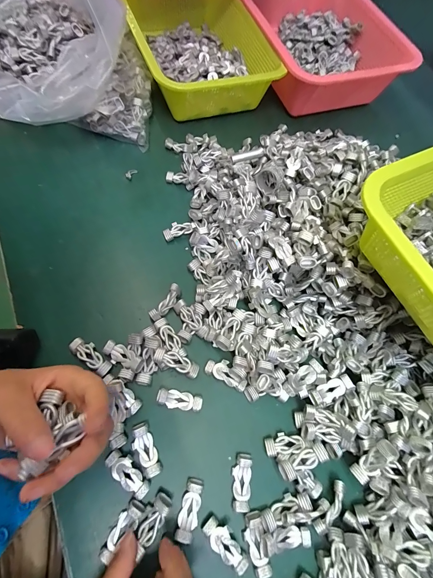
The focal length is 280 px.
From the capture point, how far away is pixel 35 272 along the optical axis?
12.03 inches

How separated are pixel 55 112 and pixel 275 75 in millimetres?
288

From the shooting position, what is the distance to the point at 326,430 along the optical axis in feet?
0.87

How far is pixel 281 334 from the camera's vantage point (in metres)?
0.30

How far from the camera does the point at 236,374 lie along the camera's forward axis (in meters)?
0.28

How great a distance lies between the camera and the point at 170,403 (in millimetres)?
270

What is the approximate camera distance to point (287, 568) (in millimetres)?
237

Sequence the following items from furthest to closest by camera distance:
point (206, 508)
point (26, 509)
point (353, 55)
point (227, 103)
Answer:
point (353, 55)
point (227, 103)
point (26, 509)
point (206, 508)

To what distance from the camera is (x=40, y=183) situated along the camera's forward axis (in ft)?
1.17

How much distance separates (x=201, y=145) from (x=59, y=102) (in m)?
0.18

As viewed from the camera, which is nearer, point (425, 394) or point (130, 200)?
point (425, 394)

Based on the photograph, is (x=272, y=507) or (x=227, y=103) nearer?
(x=272, y=507)

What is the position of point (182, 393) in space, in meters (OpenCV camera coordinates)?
(-0.034, 0.102, 0.276)

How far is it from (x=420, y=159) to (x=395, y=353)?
18.0cm

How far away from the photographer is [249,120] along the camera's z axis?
46.1 cm

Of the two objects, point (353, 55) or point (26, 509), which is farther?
point (353, 55)

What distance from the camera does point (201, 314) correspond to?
30.5cm

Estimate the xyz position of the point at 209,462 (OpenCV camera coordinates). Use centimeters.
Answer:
(-0.7, 15.7, 25.9)

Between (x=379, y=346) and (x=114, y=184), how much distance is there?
0.37 metres

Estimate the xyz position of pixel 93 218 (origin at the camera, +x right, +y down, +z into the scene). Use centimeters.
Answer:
(-15.3, -8.7, 34.4)

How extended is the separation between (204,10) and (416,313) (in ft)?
1.81

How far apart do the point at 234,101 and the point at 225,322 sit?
332mm

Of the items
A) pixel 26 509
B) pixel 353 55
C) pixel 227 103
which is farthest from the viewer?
pixel 353 55
